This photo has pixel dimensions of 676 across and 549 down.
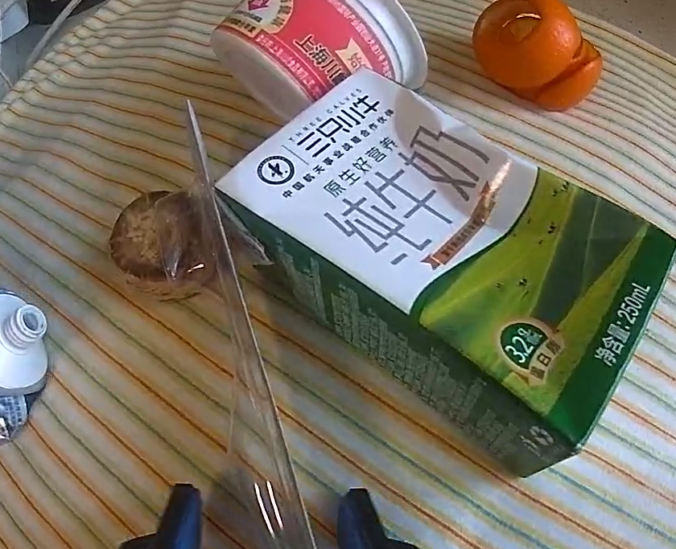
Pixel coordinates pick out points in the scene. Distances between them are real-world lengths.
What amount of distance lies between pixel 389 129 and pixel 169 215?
0.072 m

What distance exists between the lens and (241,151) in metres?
0.185

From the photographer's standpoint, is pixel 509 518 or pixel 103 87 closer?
pixel 509 518

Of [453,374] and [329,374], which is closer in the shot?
[453,374]

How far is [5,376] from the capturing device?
0.419 ft

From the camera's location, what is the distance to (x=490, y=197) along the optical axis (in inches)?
4.57

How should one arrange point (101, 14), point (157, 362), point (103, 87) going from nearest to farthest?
point (157, 362) → point (103, 87) → point (101, 14)

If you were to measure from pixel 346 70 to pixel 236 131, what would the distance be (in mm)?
62

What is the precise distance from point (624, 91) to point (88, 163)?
0.800ft

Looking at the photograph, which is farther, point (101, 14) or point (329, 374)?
point (101, 14)

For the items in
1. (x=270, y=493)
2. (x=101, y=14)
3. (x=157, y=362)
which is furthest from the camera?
(x=101, y=14)

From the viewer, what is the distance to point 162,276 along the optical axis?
14.1cm

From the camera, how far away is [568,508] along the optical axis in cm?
10.9

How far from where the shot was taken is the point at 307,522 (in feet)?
0.371

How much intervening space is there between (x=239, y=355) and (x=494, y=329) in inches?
2.99

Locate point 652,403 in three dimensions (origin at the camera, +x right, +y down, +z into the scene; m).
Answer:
(0.093, 0.032, 0.121)

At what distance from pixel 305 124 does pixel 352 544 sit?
0.105 meters

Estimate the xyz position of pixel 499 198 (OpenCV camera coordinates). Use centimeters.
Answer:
(3.9, -1.9, 11.6)

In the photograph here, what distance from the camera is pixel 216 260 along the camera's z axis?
0.487ft

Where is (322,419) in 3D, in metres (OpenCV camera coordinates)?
(-0.004, 0.039, 0.130)

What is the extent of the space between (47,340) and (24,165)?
106 millimetres

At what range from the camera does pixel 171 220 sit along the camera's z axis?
0.149 metres

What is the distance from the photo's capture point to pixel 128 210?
152mm
